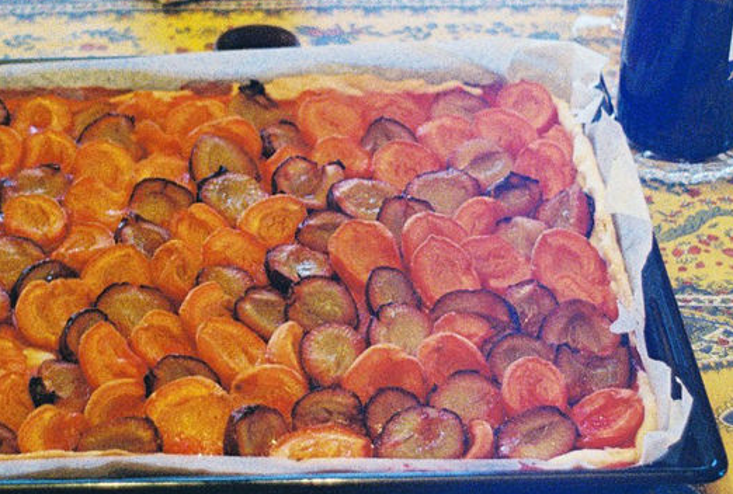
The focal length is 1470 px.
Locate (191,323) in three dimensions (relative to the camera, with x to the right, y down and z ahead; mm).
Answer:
(-109, 47, 914)

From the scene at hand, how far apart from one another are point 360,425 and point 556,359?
13cm

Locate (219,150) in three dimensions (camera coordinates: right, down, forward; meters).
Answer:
(-0.11, -0.07, 1.07)

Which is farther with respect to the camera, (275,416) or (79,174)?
(79,174)

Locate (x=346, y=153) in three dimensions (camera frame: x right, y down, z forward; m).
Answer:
(-0.01, -0.07, 1.07)

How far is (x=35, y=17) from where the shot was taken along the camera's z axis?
132 centimetres

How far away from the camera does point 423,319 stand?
928 millimetres

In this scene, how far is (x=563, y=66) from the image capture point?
115 cm

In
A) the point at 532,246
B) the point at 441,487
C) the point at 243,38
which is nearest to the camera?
the point at 441,487

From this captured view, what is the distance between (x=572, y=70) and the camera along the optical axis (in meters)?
1.14

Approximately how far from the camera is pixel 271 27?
48.0 inches

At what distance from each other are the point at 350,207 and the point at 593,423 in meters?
0.25

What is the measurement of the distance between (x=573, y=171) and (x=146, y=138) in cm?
31

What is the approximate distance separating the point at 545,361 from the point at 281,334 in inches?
6.2

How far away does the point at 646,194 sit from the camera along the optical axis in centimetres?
112

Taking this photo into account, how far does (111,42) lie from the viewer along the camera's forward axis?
129cm

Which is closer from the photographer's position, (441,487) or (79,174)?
(441,487)

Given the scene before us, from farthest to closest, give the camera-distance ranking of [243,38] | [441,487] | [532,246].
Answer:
[243,38], [532,246], [441,487]

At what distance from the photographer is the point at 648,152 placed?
1.14 metres

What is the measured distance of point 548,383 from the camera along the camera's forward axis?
2.89ft

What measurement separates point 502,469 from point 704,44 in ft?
1.30

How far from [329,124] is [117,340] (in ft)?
0.94
